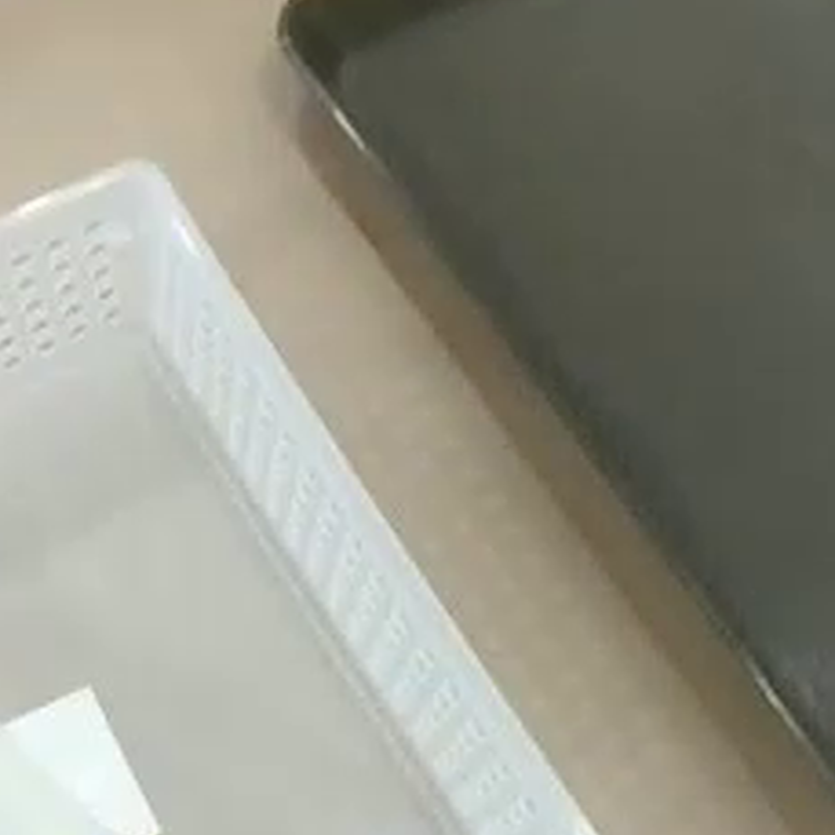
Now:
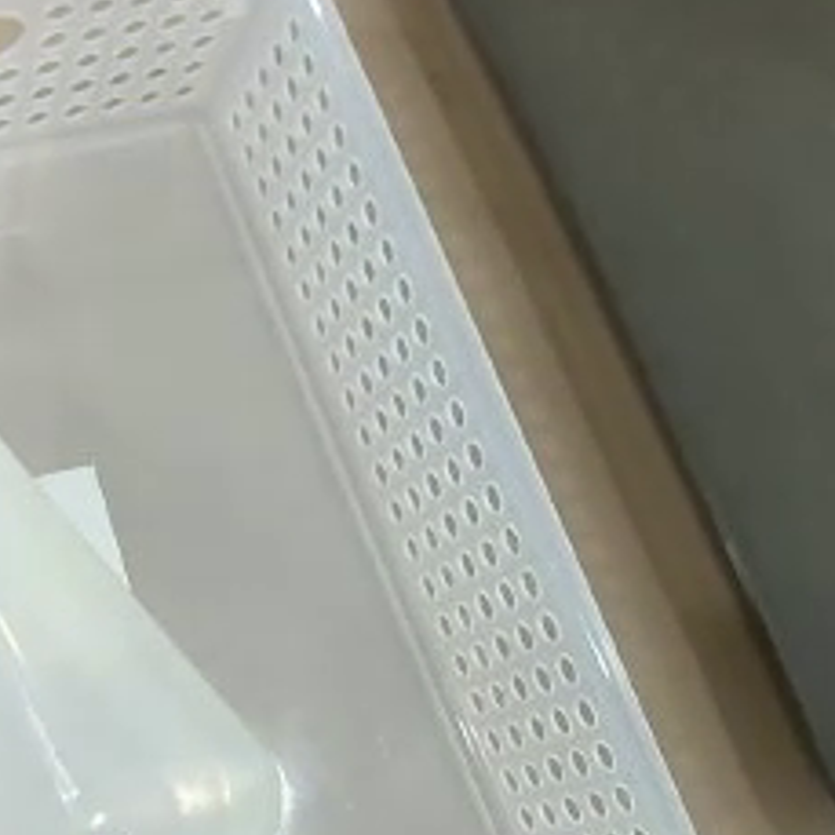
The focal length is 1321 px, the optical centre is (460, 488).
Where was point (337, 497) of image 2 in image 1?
[326, 664]
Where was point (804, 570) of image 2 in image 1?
[832, 621]
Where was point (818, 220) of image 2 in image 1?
[798, 248]
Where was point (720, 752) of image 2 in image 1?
[766, 827]
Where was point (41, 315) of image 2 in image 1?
[24, 556]
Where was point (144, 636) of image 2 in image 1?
out of view
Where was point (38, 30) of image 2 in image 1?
out of view
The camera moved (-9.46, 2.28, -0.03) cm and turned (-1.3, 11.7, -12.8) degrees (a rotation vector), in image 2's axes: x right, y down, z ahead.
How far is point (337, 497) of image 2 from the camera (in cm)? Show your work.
Match in image 1: (326, 664)
Lens distortion: small
With the camera's turn undone = (326, 664) rotated by (1.3, -11.7, 12.8) degrees = (12, 575)
Parallax in x = 12 - 337 = -325 px
Pixels from centre = 12 - 460 = -448 px
Depth = (focal length * move right - pixels from centre * move ahead) / parallax = (1321 * (-9.46) - (-448) * (-0.03)) / (-325) = (-12496.66 - 13.44) / (-325) = -12510.1 / (-325) = 38.5 cm
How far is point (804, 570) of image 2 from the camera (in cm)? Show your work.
Match in image 1: (832, 621)
Lens distortion: too large to triangulate
Depth by eye ≈ 44.3 cm
